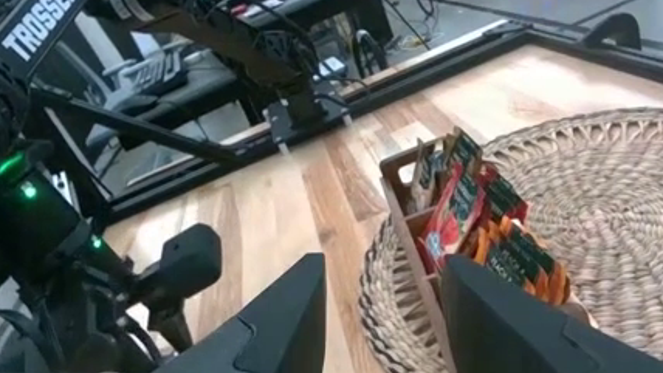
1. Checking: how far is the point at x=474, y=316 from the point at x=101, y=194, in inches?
~31.5 in
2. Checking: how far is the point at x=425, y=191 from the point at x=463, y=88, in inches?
~14.1 in
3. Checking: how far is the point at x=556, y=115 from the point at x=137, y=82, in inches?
~42.3 in
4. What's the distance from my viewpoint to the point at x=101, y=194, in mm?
Estimated at 788 mm.
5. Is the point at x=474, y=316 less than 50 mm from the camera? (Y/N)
N
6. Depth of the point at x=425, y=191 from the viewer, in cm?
41.4 cm, roughly.
